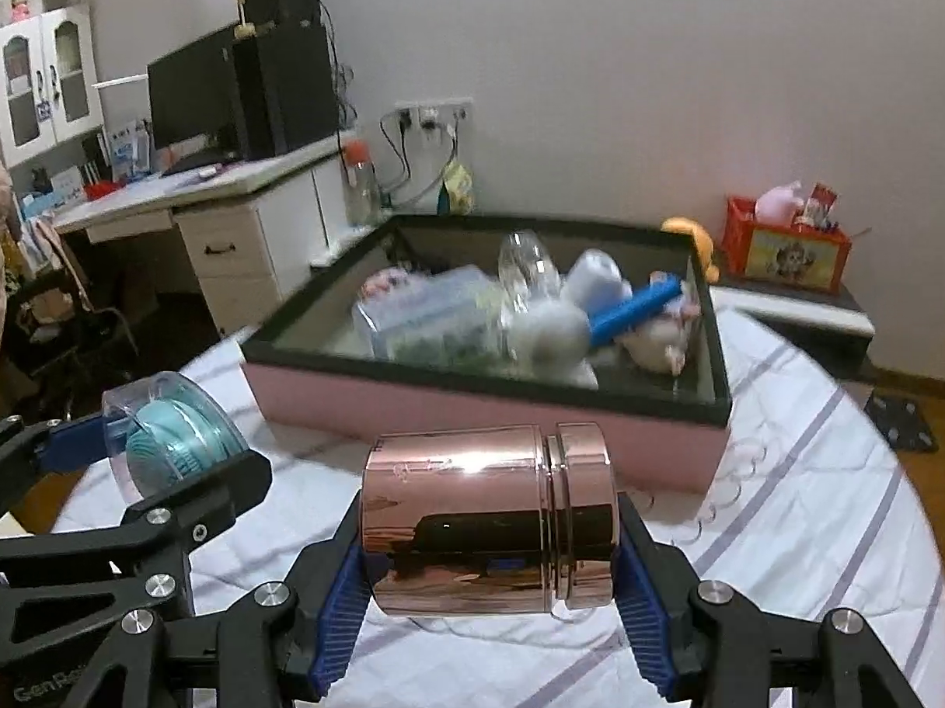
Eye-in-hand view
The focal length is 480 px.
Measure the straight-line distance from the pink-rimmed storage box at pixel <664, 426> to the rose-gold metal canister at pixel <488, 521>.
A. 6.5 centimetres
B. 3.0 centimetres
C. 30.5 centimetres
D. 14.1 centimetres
D
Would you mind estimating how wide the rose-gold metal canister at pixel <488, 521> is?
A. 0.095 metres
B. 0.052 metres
B
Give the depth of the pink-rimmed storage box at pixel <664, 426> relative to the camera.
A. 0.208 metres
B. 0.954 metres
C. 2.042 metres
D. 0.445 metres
A
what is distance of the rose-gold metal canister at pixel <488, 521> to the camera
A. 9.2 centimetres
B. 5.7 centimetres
A
